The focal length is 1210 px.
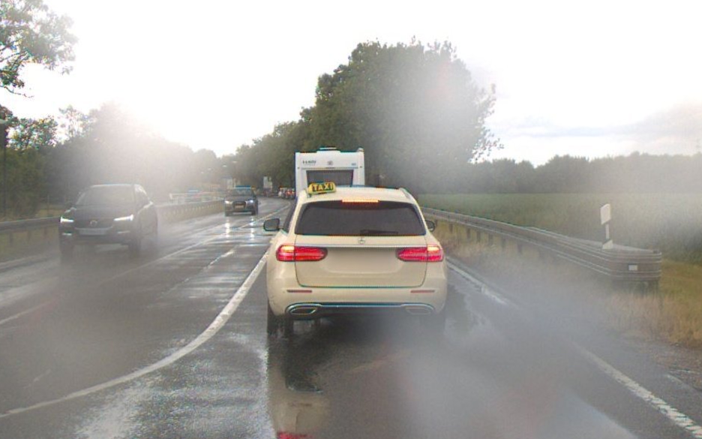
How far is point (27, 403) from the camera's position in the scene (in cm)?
883

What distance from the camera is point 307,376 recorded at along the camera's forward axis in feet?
37.6

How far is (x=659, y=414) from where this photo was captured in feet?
26.4

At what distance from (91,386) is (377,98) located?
220ft

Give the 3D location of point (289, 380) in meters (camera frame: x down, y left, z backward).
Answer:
(1.45, 0.58, -11.55)

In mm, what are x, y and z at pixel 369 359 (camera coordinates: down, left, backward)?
(1237, -175, -11285)

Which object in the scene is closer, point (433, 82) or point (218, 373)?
point (218, 373)

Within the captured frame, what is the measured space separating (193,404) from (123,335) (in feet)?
13.5

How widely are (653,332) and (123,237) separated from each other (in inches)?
786

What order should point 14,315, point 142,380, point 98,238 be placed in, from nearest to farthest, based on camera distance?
point 142,380, point 14,315, point 98,238

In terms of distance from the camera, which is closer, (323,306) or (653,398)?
(653,398)

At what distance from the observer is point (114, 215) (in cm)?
3010

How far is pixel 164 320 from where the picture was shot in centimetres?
1410

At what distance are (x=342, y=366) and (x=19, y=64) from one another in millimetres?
35812

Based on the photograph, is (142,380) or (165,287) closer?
(142,380)

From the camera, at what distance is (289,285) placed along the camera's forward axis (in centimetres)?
1148

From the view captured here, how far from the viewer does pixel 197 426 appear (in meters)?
7.80

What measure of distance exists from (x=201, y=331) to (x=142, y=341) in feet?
2.84

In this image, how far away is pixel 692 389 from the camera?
9066 millimetres

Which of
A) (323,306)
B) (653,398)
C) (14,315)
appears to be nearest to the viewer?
(653,398)

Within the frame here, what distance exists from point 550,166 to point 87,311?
6145 mm

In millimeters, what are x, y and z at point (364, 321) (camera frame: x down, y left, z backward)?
(938, -129, -11759)

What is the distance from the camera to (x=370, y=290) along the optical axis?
37.6 ft
